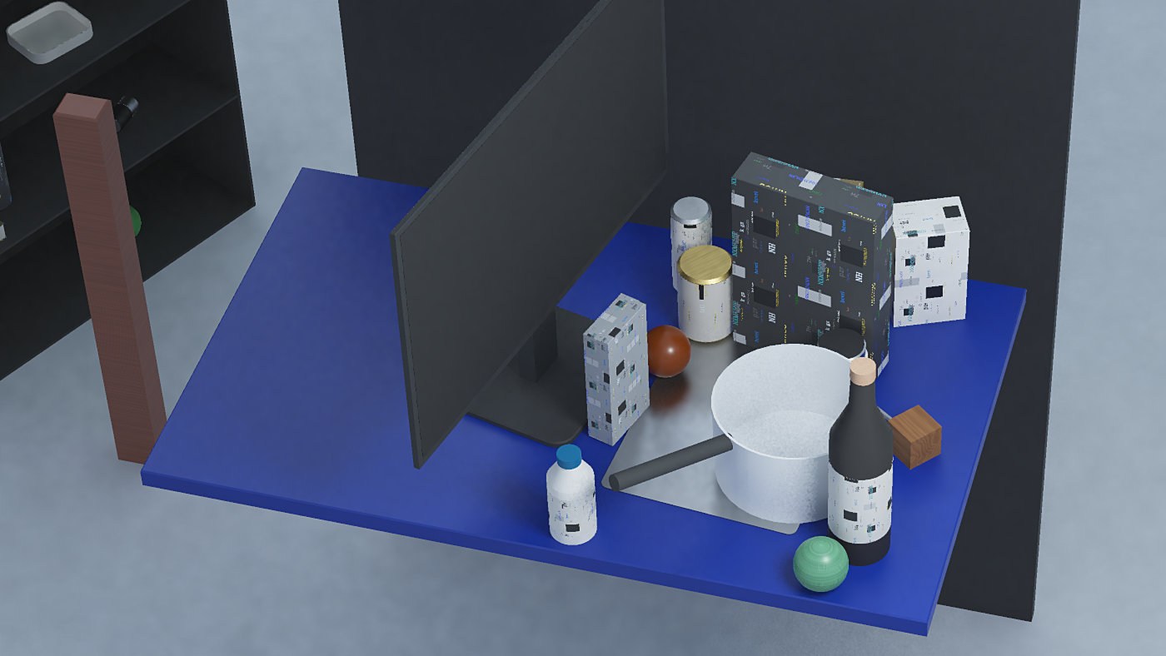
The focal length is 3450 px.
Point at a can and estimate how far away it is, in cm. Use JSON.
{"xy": [705, 293], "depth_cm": 438.8}
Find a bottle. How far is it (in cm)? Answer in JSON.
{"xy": [571, 497], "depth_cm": 415.1}
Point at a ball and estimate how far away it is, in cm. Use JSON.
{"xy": [820, 564], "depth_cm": 409.3}
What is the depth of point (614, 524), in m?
4.232
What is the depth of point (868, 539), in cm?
413.4
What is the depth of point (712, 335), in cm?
444.0
